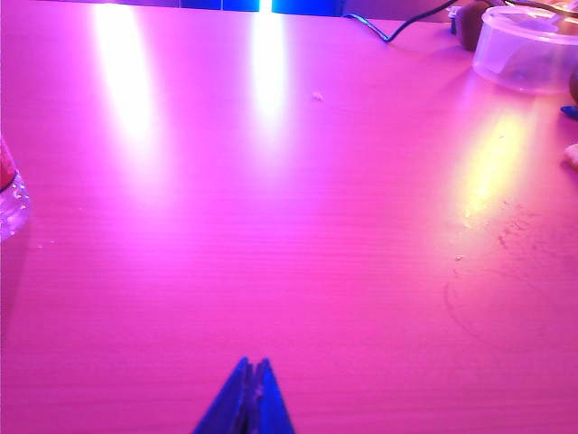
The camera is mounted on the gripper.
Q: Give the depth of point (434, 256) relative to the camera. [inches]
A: That's 11.6 in.
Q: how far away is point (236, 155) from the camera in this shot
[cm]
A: It's roughly 38.5 cm from the lens.
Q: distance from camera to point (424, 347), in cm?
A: 23.5 cm or so.
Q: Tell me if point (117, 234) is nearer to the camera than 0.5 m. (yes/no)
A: Yes.
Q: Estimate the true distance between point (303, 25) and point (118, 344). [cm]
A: 67.2 cm or so.
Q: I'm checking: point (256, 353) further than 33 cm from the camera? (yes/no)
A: No.
